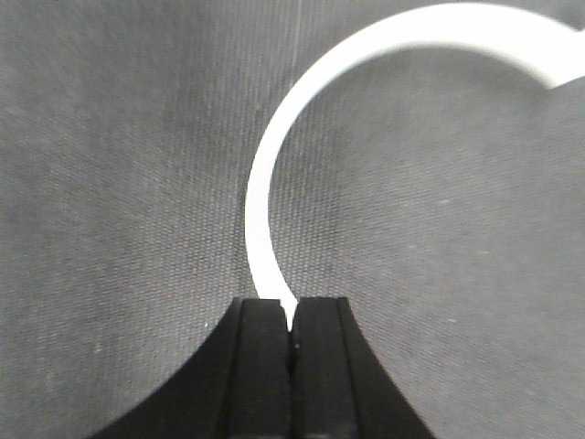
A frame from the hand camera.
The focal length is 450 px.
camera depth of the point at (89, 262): 20.8 centimetres.
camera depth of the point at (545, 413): 20.3 centimetres.
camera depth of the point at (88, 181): 20.4 centimetres.
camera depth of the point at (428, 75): 19.4 centimetres.
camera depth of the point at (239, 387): 7.5 centimetres.
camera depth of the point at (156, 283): 20.8 centimetres.
